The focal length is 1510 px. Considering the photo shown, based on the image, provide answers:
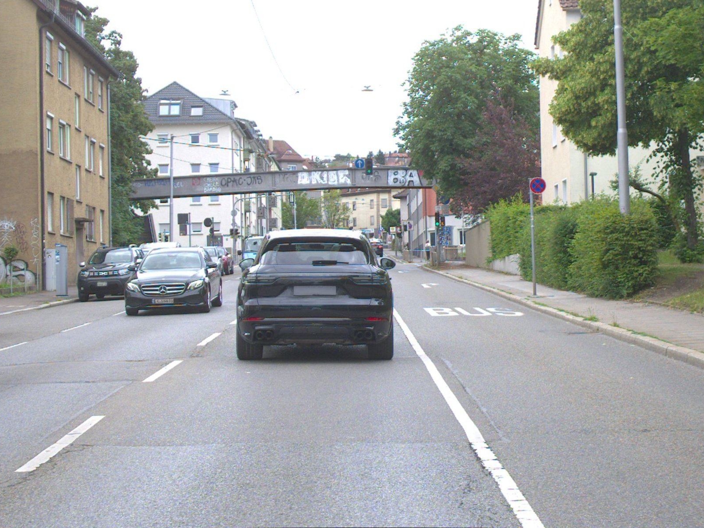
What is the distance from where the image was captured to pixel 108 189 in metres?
63.7

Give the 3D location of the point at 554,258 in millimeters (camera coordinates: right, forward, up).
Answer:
(5913, 43920, 165)

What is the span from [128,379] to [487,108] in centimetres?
6066

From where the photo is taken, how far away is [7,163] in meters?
52.1

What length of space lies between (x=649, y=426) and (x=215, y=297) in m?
22.1

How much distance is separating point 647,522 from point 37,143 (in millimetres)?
45867

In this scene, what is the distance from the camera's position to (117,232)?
216ft

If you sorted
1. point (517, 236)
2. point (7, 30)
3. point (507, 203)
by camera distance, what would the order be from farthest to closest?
point (507, 203)
point (517, 236)
point (7, 30)

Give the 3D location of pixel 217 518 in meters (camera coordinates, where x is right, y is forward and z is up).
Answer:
(-0.75, 8.41, -1.41)

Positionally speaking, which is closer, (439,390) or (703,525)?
(703,525)

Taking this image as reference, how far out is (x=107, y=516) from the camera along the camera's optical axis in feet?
27.9

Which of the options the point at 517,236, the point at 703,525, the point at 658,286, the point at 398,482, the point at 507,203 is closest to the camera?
the point at 703,525

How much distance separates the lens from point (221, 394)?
49.1 ft

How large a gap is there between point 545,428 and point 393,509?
3.80 m

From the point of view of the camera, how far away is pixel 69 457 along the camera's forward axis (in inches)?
427

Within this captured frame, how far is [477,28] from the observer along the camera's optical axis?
77600mm

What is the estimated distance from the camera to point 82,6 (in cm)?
6381

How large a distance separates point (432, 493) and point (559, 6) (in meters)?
57.6

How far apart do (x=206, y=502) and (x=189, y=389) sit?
6511 mm

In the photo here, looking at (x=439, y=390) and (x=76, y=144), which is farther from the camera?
(x=76, y=144)

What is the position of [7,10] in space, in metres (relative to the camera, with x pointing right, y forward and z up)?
(-11.92, 52.20, 8.70)

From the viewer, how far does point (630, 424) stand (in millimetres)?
12352

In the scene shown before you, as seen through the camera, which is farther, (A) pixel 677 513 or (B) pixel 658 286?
(B) pixel 658 286
